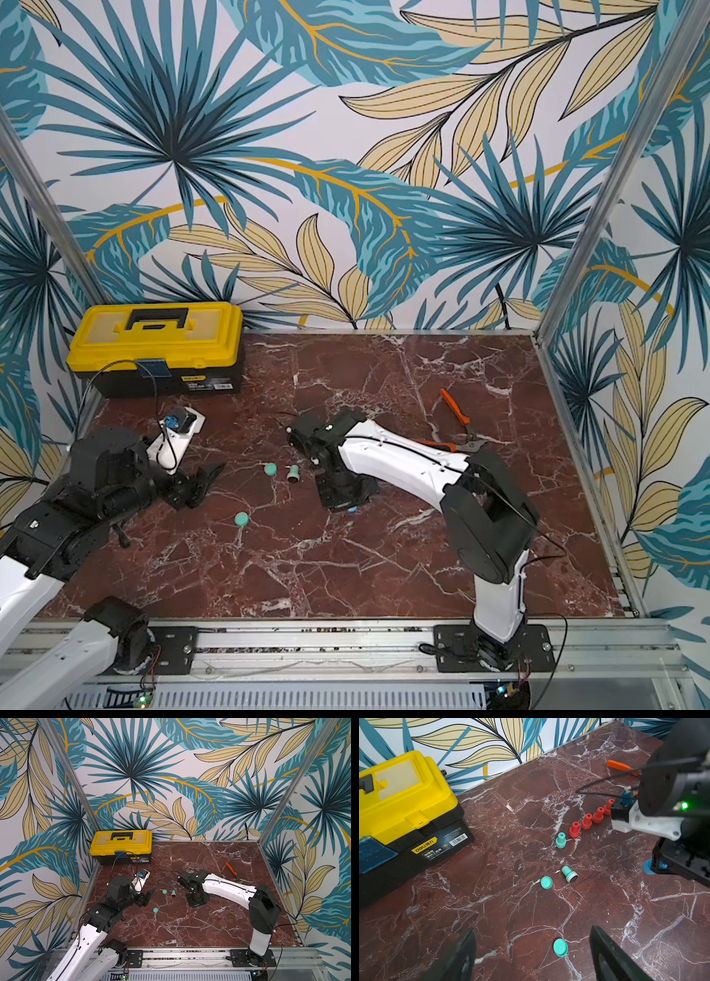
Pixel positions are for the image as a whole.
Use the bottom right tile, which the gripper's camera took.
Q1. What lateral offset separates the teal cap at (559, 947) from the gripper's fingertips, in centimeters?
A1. right by 5.1 centimeters

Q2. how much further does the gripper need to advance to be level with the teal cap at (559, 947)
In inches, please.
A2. 4.2 inches

